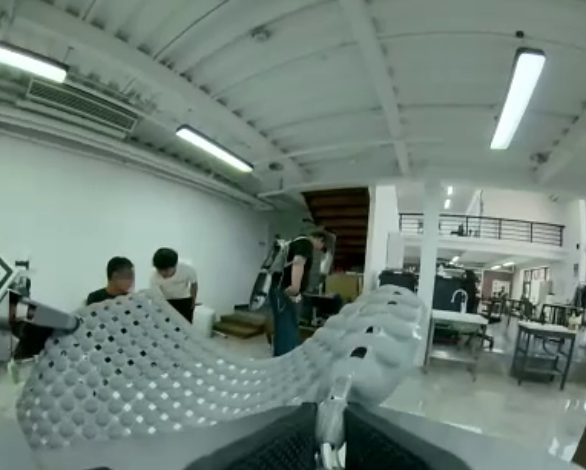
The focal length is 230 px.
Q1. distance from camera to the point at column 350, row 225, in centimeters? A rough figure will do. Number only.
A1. 442

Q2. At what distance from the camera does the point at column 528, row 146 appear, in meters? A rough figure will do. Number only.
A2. 1.94

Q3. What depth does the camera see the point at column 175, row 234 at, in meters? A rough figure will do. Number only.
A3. 3.61

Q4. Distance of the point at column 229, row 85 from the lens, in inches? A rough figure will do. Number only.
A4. 88

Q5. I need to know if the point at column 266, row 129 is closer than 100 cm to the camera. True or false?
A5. False

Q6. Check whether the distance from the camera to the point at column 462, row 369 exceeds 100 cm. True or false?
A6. True

